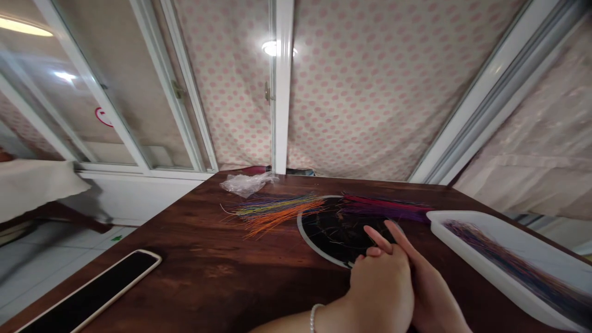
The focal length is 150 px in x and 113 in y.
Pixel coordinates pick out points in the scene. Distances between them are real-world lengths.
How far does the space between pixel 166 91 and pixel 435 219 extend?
1116 millimetres

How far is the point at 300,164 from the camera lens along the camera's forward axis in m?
0.82

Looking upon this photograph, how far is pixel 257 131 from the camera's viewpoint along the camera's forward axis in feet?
2.31

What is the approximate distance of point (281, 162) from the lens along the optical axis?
0.73 m

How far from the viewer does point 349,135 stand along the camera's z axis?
2.342ft

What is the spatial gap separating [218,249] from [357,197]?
469 mm

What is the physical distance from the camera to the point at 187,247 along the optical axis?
0.35 metres

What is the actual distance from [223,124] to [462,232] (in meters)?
0.99

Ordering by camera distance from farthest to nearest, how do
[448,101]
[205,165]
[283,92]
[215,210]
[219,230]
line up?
[205,165] > [448,101] > [283,92] > [215,210] > [219,230]

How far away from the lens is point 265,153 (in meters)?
0.75

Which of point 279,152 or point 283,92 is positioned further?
point 279,152

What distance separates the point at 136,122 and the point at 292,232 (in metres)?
1.04

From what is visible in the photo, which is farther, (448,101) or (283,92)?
(448,101)

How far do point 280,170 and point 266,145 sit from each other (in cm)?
18.5

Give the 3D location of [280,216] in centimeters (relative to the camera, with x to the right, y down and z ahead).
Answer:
(-4.0, 21.4, 45.5)

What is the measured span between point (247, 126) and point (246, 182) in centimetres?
35.1

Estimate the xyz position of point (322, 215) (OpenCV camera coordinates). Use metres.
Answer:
(0.095, 0.219, 0.475)

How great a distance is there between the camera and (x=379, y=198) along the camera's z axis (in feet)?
1.75

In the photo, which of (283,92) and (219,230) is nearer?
(219,230)

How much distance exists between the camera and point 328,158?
810mm

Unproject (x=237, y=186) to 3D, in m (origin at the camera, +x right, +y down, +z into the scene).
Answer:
(-0.220, 0.107, 0.567)

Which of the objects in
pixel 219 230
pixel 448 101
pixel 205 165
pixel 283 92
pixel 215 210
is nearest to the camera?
pixel 219 230

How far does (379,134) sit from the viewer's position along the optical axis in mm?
709
